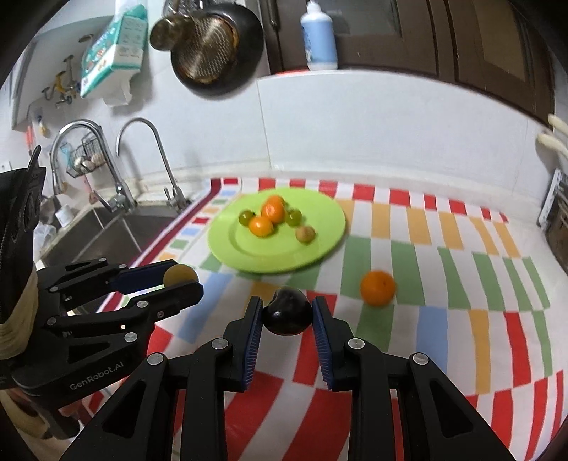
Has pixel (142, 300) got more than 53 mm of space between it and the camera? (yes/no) Yes
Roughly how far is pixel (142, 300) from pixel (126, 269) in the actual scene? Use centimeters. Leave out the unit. 4.6
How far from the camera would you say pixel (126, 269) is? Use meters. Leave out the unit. 0.127
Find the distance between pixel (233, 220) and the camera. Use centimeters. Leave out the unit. 37.2
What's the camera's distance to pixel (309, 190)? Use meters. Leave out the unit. 0.406
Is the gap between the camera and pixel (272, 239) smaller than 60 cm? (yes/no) Yes
